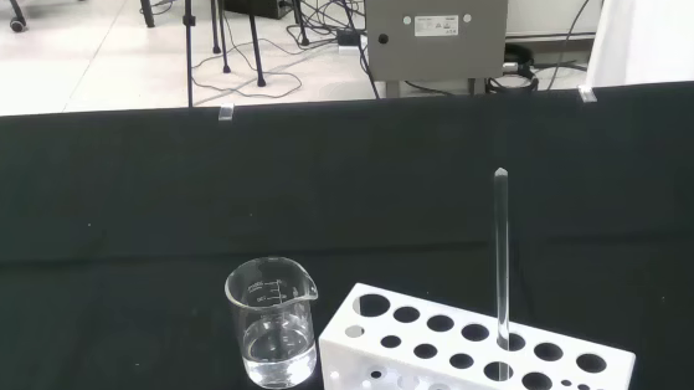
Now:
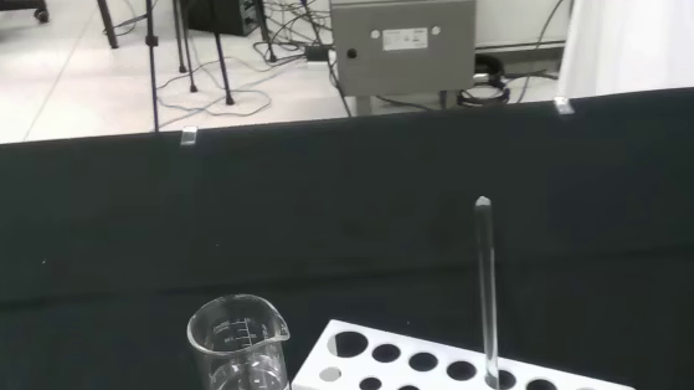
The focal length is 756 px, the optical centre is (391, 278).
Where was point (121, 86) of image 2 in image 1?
[156, 64]
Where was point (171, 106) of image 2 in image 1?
[205, 85]
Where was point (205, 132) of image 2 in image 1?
[242, 108]
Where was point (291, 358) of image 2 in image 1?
[318, 316]
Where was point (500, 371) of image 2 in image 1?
[511, 334]
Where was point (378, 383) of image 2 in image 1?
[397, 340]
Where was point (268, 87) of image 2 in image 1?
[299, 70]
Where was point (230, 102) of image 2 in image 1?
[261, 84]
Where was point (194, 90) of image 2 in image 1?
[227, 70]
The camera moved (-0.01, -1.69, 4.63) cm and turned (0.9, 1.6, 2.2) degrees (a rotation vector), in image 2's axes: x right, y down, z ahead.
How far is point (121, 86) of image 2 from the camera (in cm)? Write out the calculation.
In image 1: (156, 64)
Lens distortion: small
With the camera's turn undone = (156, 64) rotated by (-0.9, -1.6, -2.2) degrees = (126, 84)
Shift in x = 126 − 121 = 5 px, too small to triangulate
Depth by eye ≈ 271.4 cm
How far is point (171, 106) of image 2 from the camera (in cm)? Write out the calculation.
In image 1: (205, 85)
Lens distortion: small
With the camera's turn undone = (205, 85) rotated by (-0.9, -1.6, -2.2) degrees = (176, 104)
Shift in x = 176 − 171 = 5 px, too small to triangulate
Depth by eye ≈ 260.5 cm
